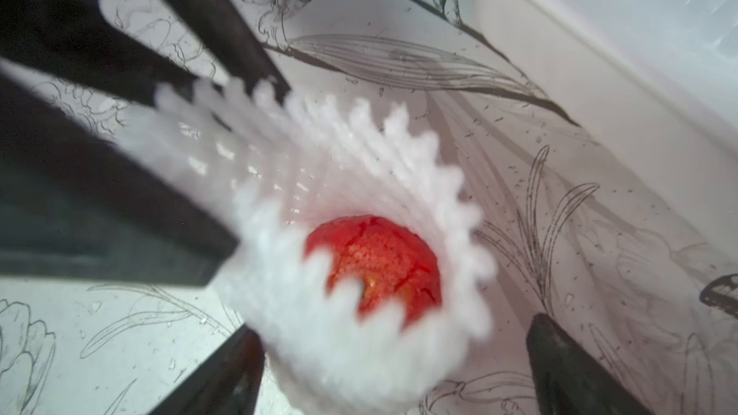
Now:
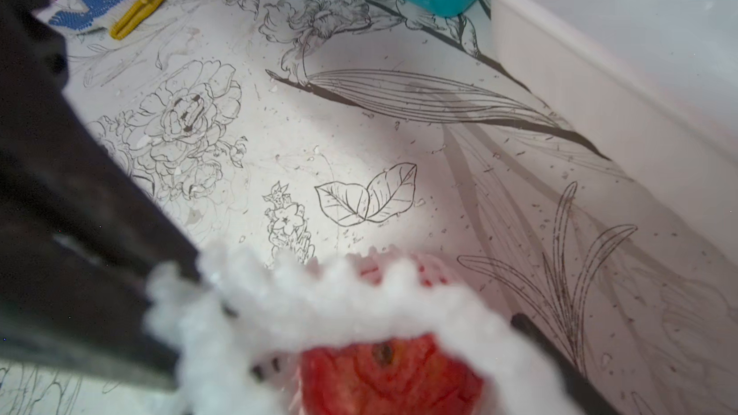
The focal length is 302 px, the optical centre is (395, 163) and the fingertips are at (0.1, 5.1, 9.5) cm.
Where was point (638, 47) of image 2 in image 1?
[606, 23]
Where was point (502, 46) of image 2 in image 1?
[484, 13]
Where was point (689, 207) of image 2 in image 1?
[645, 166]
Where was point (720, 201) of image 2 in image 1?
[671, 156]
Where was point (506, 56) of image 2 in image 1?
[487, 23]
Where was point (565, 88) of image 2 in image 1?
[542, 55]
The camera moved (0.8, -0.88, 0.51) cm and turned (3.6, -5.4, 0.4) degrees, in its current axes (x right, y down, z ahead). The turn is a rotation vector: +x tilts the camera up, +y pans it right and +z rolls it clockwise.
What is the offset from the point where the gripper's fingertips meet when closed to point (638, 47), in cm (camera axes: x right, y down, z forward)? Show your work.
In image 1: (606, 23)
Lens distortion: small
With the camera's turn undone = (606, 23) rotated by (-3.6, 5.4, -0.4) degrees = (644, 35)
Parallax in y = 35 − 47 = -12 px
Pixels from centre = 35 − 163 = -128 px
Depth = (focal length × move down − pixels from centre × move ahead) ÷ parallax = (302 × (-0.88) − (-128) × 0.51) ÷ (-12) = (-265.76 − (-65.28)) ÷ (-12) = -200.48 ÷ (-12) = 16.7 cm
Right of the camera ≈ 13.5 cm
Down from the camera ≈ -6.0 cm
Offset = (right, down, depth) − fingertips = (13.5, -6.0, 16.7) − (0.1, 5.1, 9.5) = (13.4, -11.1, 7.2) cm
Would closing now pinch that exact spot? no
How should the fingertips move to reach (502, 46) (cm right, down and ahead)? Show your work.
In image 1: (484, 13)
Lens distortion: small, but non-square pixels can throw off triangulation
Estimated depth ≈ 17.2 cm
Right of the camera ≈ 6.2 cm
Down from the camera ≈ -6.2 cm
Offset = (right, down, depth) − fingertips = (6.2, -6.2, 17.2) − (0.1, 5.1, 9.5) = (6.1, -11.3, 7.7) cm
Would closing now pinch that exact spot? no
